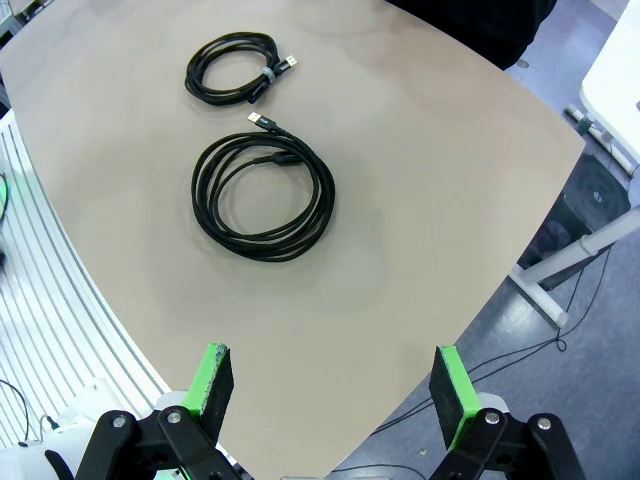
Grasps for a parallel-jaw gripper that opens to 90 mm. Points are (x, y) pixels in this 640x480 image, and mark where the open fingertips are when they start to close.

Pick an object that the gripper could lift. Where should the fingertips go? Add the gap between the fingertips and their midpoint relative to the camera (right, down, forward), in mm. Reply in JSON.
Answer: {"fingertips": [[259, 62], [286, 54]], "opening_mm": 40, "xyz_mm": [-68, -266, 456]}

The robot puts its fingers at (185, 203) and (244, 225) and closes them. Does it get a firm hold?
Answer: No

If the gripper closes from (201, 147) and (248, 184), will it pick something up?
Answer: Yes

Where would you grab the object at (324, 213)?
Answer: [[191, 227], [229, 208]]

